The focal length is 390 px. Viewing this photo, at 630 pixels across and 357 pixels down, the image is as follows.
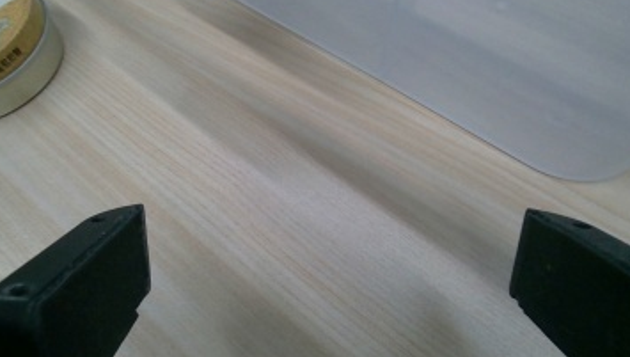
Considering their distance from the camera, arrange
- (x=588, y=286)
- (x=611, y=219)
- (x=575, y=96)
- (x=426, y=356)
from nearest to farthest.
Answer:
(x=588, y=286) < (x=426, y=356) < (x=611, y=219) < (x=575, y=96)

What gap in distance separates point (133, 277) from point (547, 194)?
0.439 ft

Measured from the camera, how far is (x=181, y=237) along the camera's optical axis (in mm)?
127

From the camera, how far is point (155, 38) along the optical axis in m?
0.171

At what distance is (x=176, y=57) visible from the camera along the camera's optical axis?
0.165m

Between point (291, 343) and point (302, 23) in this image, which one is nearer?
point (291, 343)

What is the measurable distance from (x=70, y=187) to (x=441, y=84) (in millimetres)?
149

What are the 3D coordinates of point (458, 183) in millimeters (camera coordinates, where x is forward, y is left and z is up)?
(140, -51, -2)

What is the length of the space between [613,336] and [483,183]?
78 mm

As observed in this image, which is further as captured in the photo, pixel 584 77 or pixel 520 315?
pixel 584 77

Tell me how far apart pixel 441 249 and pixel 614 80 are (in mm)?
108

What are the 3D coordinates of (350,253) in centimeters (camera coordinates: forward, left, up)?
(12.6, -1.1, -2.4)

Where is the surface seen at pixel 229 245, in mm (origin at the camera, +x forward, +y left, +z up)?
(126, 28, -22)

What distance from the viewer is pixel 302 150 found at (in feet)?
0.475

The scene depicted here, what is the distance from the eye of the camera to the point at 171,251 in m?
0.125

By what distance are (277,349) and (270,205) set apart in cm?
4.7

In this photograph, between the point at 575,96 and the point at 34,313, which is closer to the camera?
the point at 34,313

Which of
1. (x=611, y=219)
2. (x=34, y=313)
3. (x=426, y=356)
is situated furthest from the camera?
(x=611, y=219)

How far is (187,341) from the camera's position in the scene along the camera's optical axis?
0.112 m

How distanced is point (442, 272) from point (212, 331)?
7.4cm

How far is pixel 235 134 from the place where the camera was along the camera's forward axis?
147 millimetres

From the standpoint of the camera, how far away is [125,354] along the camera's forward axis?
0.109 meters

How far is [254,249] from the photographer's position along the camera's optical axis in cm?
12.6
